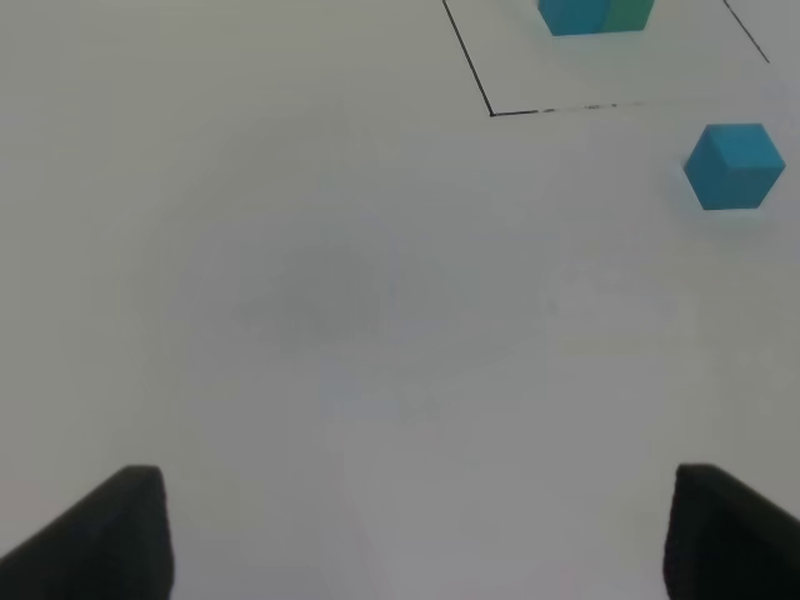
In the left-right direction, the sky-blue cube at 734,165 is displaced from the claw by 20.4 centimetres to the right.
Ignoring sideways offset, the sky-blue cube at 734,165 is ahead of the fingertips along the tool axis by 37.1 centimetres.
